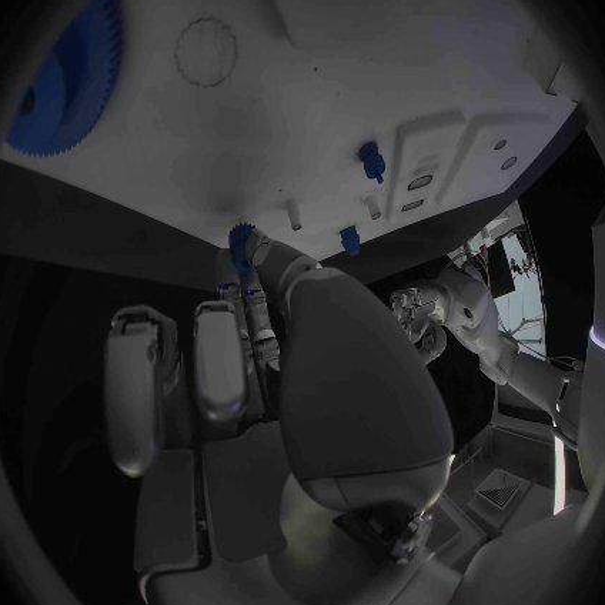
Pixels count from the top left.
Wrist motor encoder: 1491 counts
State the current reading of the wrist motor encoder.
1491 counts
The thin peg at x=294, y=219 further away than pixel x=239, y=184? (Y/N)
Y
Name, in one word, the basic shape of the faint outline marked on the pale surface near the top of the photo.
Circle
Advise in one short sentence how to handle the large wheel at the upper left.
Hold it by opposite sides with gentle force so its teeth aren't damaged.
Depth of pixel x=273, y=187 minus depth of pixel x=233, y=113, in cm? Roughly is fine.
approximately 6 cm
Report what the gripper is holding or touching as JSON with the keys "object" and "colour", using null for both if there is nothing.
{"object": "small gear", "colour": "blue"}
